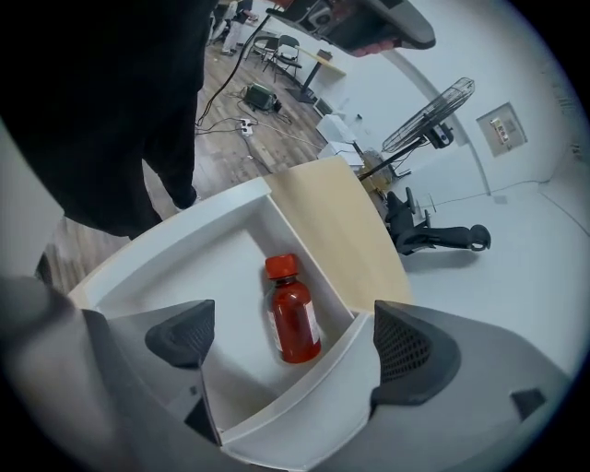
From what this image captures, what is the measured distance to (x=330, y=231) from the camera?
22.9 centimetres

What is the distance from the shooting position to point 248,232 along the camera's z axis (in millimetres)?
154

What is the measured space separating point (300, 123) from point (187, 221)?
77.83 inches

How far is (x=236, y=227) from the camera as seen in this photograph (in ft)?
0.486

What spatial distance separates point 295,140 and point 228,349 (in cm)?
170.2

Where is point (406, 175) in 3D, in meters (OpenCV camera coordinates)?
(1.477, -0.774, 1.464)

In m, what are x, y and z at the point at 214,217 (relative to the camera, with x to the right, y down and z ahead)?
(-0.058, -0.013, 0.093)

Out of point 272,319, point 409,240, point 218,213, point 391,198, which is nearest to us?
point 218,213

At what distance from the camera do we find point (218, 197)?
0.319 ft

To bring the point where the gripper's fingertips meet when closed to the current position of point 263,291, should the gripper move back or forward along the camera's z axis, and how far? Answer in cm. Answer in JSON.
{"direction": "forward", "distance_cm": 3.8}

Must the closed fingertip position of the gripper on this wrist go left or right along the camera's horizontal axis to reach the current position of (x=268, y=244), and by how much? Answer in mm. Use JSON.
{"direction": "left", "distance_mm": 22}

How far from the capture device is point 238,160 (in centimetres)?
102.3

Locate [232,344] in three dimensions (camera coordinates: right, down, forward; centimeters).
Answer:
(-6.2, 11.2, 11.4)

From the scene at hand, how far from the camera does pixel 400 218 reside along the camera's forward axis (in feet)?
3.408

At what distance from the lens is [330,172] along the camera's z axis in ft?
0.901

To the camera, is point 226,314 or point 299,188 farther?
point 299,188

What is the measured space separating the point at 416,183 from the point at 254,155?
1.969m

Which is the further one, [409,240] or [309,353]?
[409,240]

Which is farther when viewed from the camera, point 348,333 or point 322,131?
point 322,131

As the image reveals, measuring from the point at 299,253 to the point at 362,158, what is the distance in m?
2.039

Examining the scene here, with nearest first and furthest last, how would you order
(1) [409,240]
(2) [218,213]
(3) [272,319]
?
(2) [218,213] < (3) [272,319] < (1) [409,240]

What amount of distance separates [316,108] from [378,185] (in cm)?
150.2

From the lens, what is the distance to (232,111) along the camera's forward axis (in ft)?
3.625

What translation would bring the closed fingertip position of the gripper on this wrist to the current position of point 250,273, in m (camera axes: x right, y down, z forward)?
(-0.040, -0.011, 0.038)

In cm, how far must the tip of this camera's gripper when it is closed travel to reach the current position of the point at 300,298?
1.7

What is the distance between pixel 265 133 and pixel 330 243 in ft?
4.841

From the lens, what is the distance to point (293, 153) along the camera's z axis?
4.258 ft
